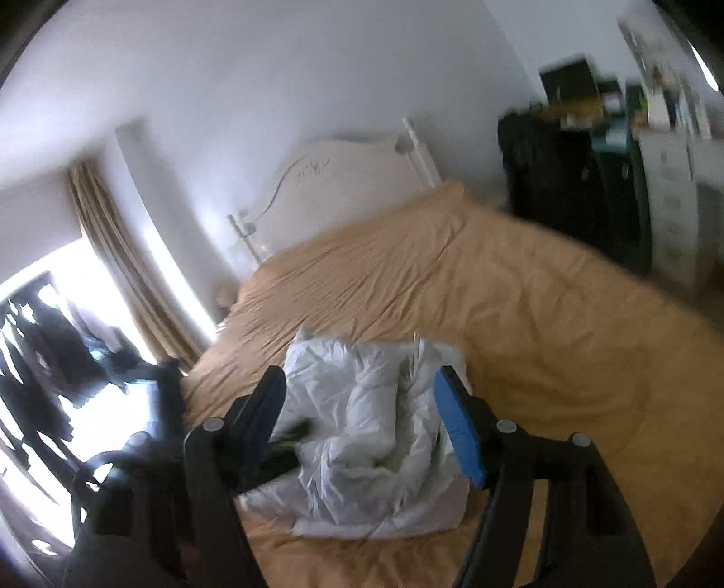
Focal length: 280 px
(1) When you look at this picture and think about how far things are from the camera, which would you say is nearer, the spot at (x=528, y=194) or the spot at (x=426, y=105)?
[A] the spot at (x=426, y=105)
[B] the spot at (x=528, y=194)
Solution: B
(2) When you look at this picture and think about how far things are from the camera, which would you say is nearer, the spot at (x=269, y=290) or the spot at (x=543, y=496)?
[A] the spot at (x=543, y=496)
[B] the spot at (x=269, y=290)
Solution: A
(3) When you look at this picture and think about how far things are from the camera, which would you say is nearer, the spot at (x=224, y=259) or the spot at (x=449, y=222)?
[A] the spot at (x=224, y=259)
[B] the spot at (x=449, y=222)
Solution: B
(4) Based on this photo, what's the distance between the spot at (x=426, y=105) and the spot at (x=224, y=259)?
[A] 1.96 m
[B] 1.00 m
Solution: A
